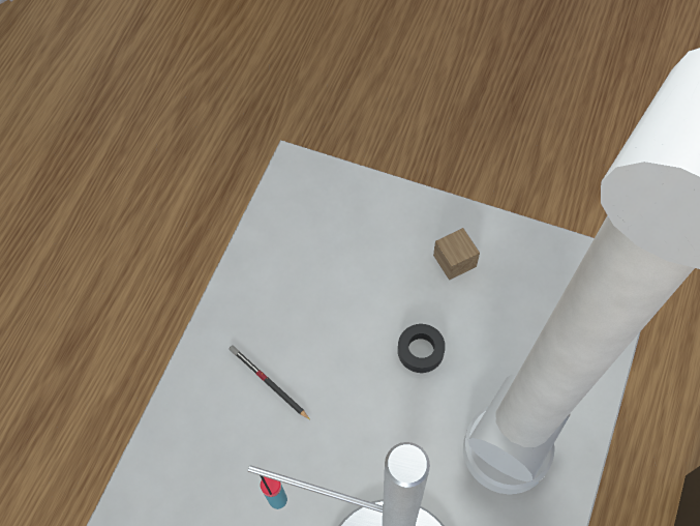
Operator: What's the depth of the marker at (276,493) in this frame (m)?
Robot: 0.730 m
Operator: Which object, the pencil at (268,381) or the spot at pixel (665,99), has more distance to the camera?
Robot: the pencil at (268,381)
Operator: I want to know how far the spot at pixel (523,354) is from the camera. Give it in m.
Robot: 1.067 m
Operator: Quick one: depth of the block at (456,254) (m)?
Robot: 1.085 m
Operator: Is the spot at pixel (215,36) nearer to the point the photo was taken from than the spot at pixel (304,339)?
Robot: no
Operator: what is distance between the marker at (276,493) and the block at (456,254)
Give it in m.
Robot: 0.456 m
Operator: what is distance of the spot at pixel (20,35) to the camera
Give it in m.
Robot: 2.386 m
Operator: Measure the pencil at (268,381) to the spot at pixel (70,213), straight line. Give it in m.
Robot: 1.255 m
